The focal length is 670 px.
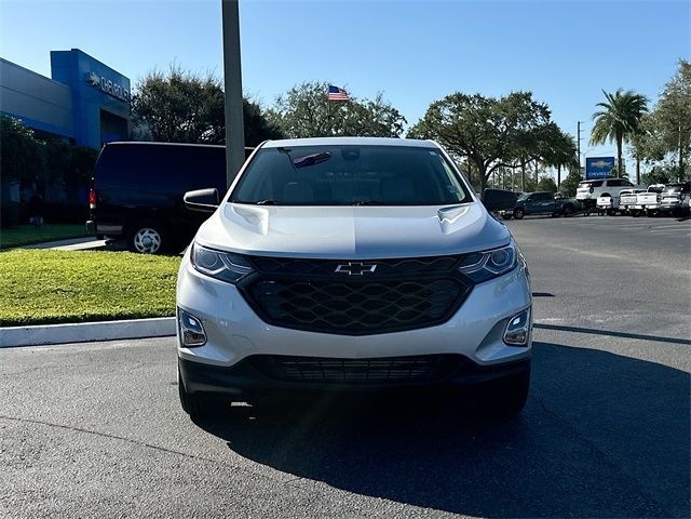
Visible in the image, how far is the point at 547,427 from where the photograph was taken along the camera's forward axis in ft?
13.2

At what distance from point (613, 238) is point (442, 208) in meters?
17.7

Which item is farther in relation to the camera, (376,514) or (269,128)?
(269,128)

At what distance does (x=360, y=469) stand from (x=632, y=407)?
207 cm

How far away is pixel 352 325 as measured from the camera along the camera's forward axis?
11.3ft

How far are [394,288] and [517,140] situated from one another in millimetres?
57087

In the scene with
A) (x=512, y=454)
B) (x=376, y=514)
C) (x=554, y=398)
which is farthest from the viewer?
(x=554, y=398)

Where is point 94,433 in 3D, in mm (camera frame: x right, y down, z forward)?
(-1520, 1049, 4035)

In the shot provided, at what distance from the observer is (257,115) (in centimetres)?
3966

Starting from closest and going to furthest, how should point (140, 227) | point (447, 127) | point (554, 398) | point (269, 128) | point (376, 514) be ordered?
point (376, 514) → point (554, 398) → point (140, 227) → point (269, 128) → point (447, 127)

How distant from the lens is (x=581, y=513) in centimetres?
300

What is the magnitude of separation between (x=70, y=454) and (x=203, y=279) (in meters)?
1.23

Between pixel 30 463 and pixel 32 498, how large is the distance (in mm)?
481

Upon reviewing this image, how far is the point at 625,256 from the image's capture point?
14.5m

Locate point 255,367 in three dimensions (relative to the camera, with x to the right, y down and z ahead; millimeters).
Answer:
(-477, 568, 3523)

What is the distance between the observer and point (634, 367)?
17.8 ft

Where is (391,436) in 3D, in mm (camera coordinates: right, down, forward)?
(270, 1037, 3916)

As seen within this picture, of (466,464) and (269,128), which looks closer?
(466,464)

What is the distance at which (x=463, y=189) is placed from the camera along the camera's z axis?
4.88 m

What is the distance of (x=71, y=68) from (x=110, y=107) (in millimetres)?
3329

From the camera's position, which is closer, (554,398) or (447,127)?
(554,398)

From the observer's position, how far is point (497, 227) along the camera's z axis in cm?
408

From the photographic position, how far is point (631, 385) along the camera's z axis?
4.91m
